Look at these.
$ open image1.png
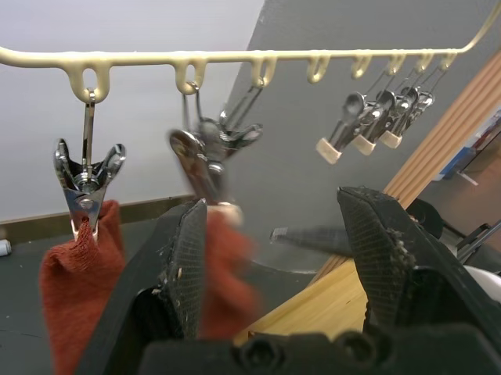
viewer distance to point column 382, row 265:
3.0 in.
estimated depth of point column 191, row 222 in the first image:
3.5 in.
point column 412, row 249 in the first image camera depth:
2.7 in.
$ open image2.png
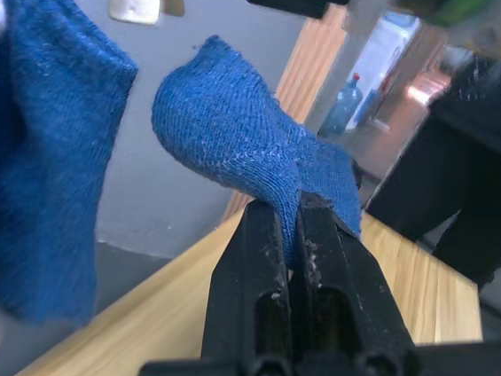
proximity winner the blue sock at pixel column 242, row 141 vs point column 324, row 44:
The blue sock at pixel column 242, row 141.
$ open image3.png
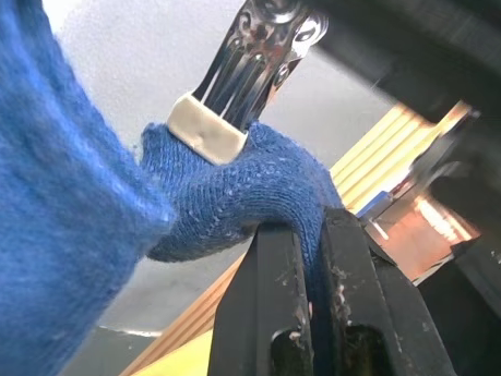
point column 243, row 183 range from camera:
3.5 in.
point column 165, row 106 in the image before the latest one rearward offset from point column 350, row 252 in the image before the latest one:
0.8 in.
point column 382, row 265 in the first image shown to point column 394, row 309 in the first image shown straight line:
0.4 in.
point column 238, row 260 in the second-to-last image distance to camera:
2.7 in.
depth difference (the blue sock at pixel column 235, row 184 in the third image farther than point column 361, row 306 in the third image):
1.0 in.
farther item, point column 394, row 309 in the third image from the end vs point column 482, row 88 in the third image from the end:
Point column 482, row 88 in the third image from the end.
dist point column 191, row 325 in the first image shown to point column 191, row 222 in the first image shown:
1.1 in.
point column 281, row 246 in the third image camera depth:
3.2 in.
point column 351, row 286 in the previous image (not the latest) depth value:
2.4 in.
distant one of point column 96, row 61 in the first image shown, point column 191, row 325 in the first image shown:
Point column 96, row 61 in the first image shown.
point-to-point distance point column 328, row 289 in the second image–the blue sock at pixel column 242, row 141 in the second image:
1.8 in.
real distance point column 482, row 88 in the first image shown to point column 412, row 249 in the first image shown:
16.9 in.
